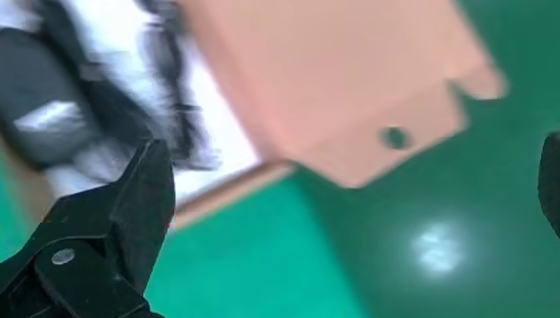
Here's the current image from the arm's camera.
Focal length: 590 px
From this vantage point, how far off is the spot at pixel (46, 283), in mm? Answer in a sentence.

The spot at pixel (46, 283) has a depth from the camera of 100 mm.

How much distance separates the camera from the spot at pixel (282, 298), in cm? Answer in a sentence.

The spot at pixel (282, 298) lies at roughly 46.4 cm from the camera.

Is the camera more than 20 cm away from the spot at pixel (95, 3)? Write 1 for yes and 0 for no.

1

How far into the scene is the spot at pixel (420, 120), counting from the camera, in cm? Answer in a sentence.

Along the camera's viewing axis, the spot at pixel (420, 120) is 53.3 cm out.

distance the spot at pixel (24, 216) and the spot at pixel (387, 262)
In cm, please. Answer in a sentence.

A straight line from the spot at pixel (24, 216) to the spot at pixel (387, 262) would be 28.6 cm long.

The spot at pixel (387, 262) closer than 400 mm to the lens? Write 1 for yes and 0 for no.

0

